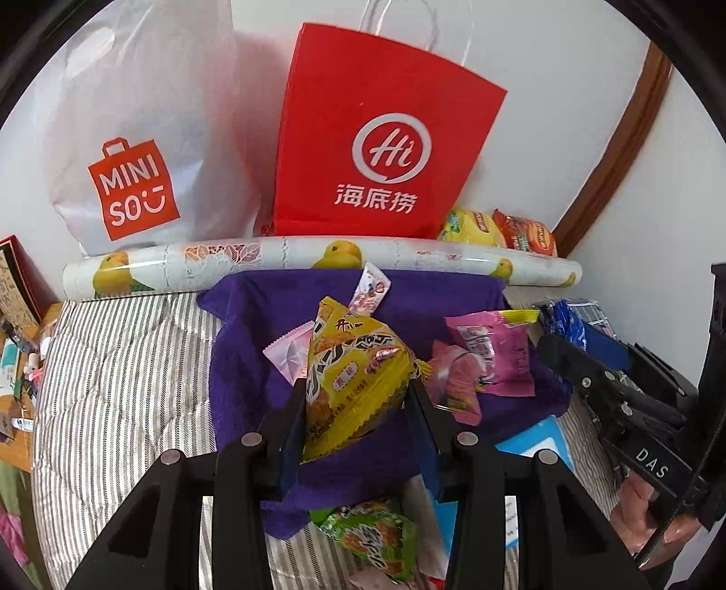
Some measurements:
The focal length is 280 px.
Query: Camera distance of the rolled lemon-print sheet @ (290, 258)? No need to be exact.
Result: Roughly 26cm from the viewpoint.
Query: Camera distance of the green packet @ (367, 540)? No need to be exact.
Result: Roughly 14cm from the viewpoint.
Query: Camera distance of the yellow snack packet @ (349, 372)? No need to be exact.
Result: Roughly 10cm from the viewpoint.
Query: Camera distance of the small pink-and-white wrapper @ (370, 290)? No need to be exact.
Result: Roughly 28cm from the viewpoint.
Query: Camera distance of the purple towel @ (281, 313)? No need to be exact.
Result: Roughly 27cm from the viewpoint.
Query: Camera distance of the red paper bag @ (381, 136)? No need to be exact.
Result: Roughly 24cm from the viewpoint.
